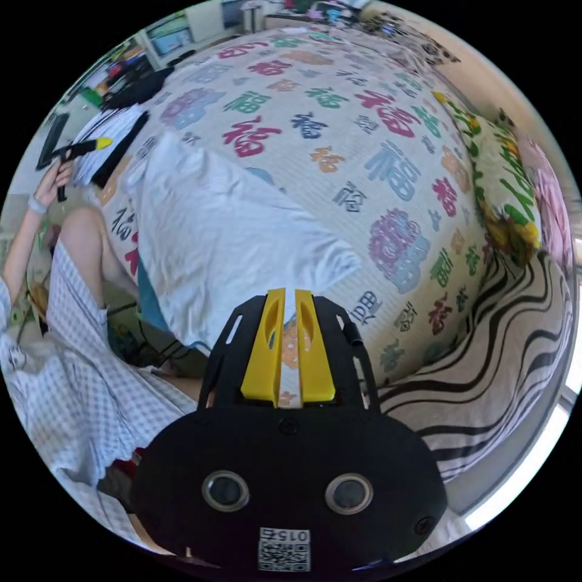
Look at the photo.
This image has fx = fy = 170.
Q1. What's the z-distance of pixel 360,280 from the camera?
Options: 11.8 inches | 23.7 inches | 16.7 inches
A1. 11.8 inches

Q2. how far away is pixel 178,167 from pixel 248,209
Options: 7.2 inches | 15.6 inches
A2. 7.2 inches

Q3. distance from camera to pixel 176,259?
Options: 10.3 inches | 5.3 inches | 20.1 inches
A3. 10.3 inches

